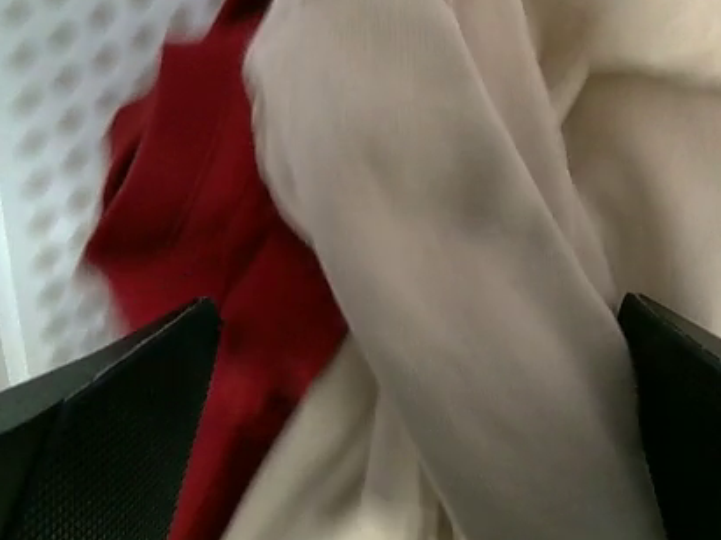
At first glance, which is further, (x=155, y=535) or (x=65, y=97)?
(x=65, y=97)

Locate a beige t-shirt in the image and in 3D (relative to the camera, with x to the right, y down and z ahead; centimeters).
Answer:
(523, 149), at (3.0, -2.2, 12.3)

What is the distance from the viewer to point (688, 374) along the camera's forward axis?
0.105 metres

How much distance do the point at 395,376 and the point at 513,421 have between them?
21mm

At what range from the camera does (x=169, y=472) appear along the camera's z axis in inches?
4.91

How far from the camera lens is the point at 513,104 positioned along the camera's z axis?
12.4 cm

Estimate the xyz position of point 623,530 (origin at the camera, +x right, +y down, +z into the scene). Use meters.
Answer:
(0.044, 0.044, 0.114)

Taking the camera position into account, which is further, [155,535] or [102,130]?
[102,130]

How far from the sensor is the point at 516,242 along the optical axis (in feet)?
0.379

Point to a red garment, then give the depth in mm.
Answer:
(190, 202), 156 mm

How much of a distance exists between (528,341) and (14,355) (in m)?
0.177

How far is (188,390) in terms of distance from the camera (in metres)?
0.134

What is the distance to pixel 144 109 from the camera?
191 mm

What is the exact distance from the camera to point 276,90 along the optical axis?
0.409ft

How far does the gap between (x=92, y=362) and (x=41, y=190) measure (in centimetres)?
11.9

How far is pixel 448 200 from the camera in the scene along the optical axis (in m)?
0.116

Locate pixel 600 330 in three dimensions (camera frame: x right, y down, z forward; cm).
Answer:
(4.1, 1.0, 11.6)

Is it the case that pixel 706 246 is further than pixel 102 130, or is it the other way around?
pixel 102 130

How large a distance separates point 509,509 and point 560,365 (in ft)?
0.083
